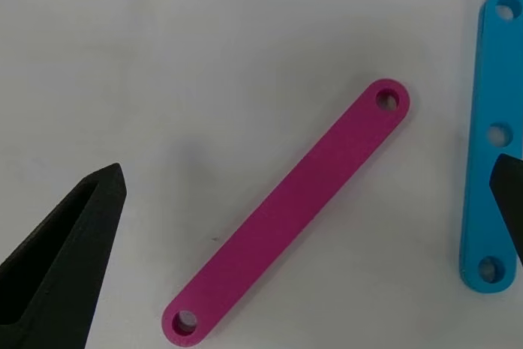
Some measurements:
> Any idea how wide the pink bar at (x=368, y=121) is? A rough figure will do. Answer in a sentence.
A gripper closing on the pink bar at (x=368, y=121) needs an opening of about 2 cm.
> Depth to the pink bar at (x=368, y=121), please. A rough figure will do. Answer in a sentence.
In camera coordinates, the pink bar at (x=368, y=121) has a depth of 18 cm.
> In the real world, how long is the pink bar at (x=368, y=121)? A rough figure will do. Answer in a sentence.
Based on the photo, the length of the pink bar at (x=368, y=121) is estimated at 13 cm.
